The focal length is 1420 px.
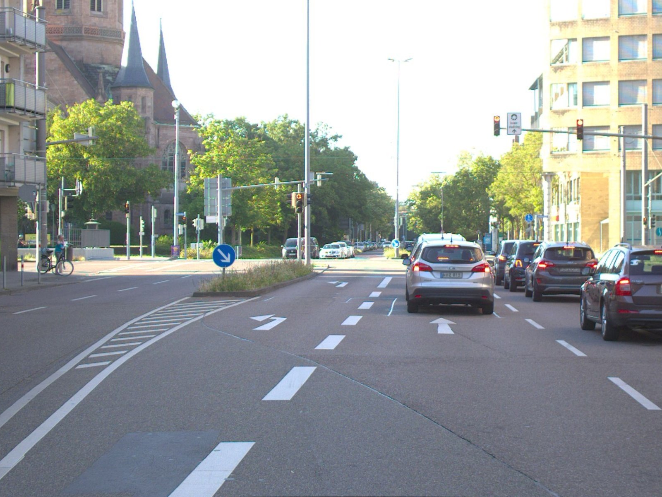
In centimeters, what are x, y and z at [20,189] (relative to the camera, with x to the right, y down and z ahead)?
(-1242, -235, 5693)

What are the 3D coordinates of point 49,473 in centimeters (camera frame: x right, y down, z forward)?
(-179, 142, 903)

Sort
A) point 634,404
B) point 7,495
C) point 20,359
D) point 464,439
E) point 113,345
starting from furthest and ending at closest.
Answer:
point 113,345 → point 20,359 → point 634,404 → point 464,439 → point 7,495

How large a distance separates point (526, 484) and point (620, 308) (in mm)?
13270

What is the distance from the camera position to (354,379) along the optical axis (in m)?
14.5

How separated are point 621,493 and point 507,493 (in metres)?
0.69

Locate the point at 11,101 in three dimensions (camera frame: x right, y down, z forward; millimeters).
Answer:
(-12445, -5692, 55356)

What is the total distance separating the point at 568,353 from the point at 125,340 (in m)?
6.32

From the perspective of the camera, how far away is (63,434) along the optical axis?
10.8m

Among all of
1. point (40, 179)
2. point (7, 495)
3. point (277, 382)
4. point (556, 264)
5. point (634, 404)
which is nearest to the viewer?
point (7, 495)

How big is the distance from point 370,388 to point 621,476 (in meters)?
5.06

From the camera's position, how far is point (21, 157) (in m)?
58.7

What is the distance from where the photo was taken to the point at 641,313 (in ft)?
66.8

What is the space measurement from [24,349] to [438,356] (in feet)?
18.4

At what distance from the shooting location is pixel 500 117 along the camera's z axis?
56726mm

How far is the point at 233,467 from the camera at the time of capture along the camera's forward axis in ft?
29.8

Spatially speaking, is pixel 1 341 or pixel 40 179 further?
pixel 40 179

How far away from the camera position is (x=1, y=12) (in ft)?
167

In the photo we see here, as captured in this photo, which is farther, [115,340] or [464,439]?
[115,340]

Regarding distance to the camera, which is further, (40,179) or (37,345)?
(40,179)

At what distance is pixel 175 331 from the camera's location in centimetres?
2198

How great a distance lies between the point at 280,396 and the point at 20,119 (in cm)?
4699

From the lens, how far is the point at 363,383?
552 inches
